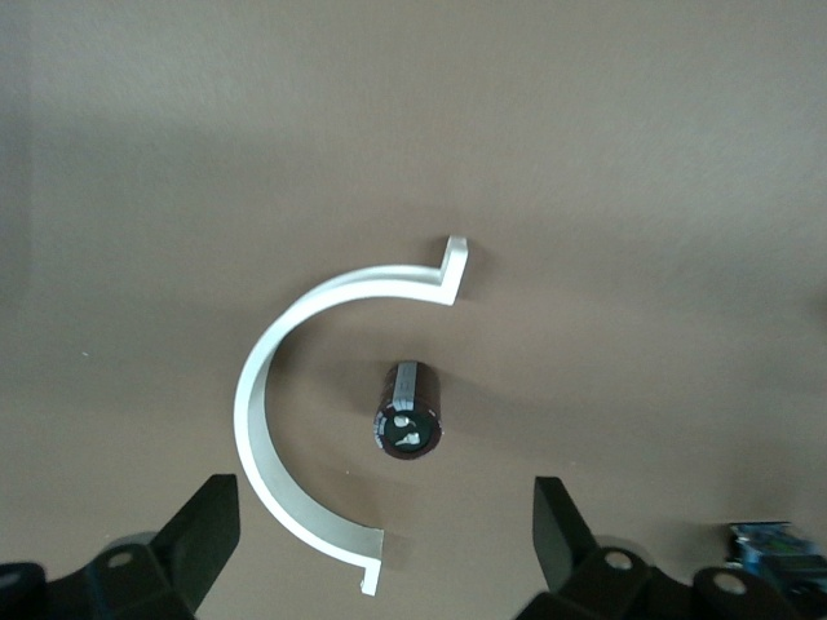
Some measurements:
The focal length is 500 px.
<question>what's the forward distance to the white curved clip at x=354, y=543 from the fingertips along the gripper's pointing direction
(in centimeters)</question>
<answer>10.2 cm</answer>
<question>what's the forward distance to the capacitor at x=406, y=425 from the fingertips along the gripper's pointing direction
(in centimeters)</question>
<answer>5.3 cm</answer>
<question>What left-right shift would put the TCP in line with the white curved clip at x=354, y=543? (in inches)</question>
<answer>1.0 in left</answer>
